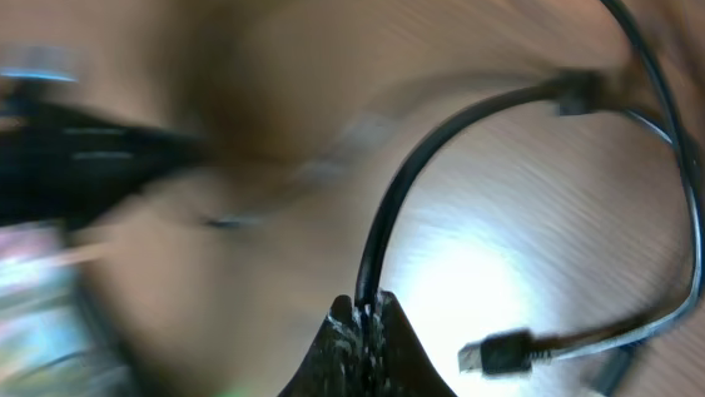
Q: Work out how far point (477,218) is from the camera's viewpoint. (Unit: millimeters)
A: 189
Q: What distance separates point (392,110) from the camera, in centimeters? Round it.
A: 21
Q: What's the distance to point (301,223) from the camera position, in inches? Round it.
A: 10
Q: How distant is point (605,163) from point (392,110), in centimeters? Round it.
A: 10
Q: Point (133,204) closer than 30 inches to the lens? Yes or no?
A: yes
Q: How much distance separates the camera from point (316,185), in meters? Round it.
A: 0.24
